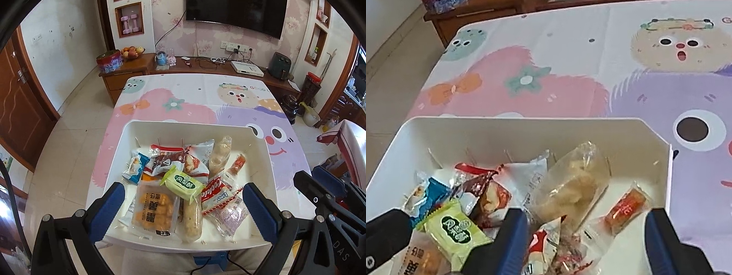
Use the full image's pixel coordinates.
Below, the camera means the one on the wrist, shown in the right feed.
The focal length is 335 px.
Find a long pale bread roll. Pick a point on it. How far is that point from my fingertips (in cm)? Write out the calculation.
Where the fingertips would meet: pixel (588, 222), depth ≈ 12.9 cm
Long pale bread roll: pixel (574, 186), depth ≈ 31.3 cm
Ahead = object depth − fingertip depth = 31.3 − 12.9 = 18.4 cm
Right of the fingertips ≈ -1.2 cm
Down from the fingertips ≈ 1.6 cm
Total distance = √(ahead² + right² + down²) = √(18.4² + (-1.2)² + 1.6²) = 18.5 cm
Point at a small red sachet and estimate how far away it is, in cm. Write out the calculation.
Location: (626, 207)
Edges: (606, 229), (645, 191)
Apparent size = √((645 − 606)² + (229 − 191)²) = 54 px
Actual size ≈ 5.5 cm
Distance = focal length × actual size / apparent size = 335 × 5.5 / 54 = 34.1 cm
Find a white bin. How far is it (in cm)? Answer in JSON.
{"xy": [634, 273], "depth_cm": 29.3}
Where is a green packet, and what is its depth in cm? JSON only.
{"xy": [456, 232], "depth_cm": 26.0}
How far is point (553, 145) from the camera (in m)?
0.352
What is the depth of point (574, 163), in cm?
32.0
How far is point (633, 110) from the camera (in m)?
0.436
